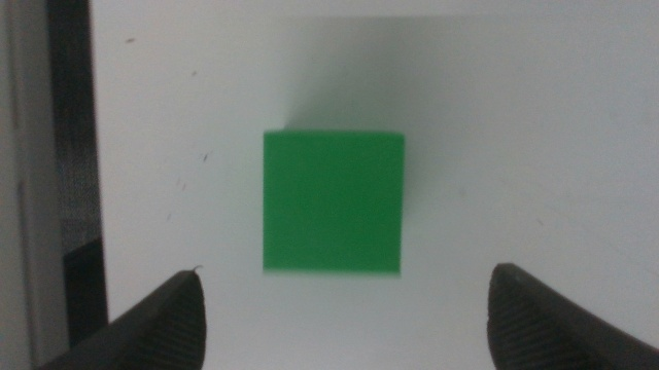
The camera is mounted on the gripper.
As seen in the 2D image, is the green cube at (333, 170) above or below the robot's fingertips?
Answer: above
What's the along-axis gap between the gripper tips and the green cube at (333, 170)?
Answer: 50 millimetres
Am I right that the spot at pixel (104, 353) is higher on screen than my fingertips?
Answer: no
